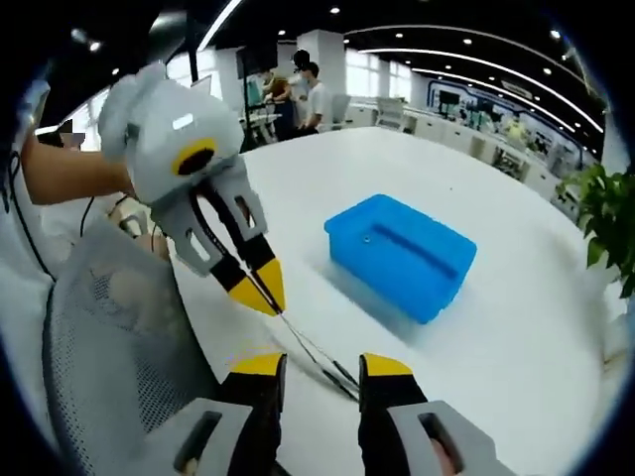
In this image, is point x=288, y=179 over 30 in away from the camera?
A: No
B: Yes
A
Determine whether point x=324, y=290 or point x=364, y=161 is closer to the camera.
A: point x=324, y=290
B: point x=364, y=161
A
Estimate depth: point x=475, y=226.
A: 46.1 in
B: 12.9 in
C: 6.9 in
D: 24.4 in
B
In this picture, how far from the camera is point x=420, y=251?
A: 22.8 in
B: 10.9 in
B
5 in: is point x=425, y=220 farther than that from the camera?
A: No
B: Yes
B
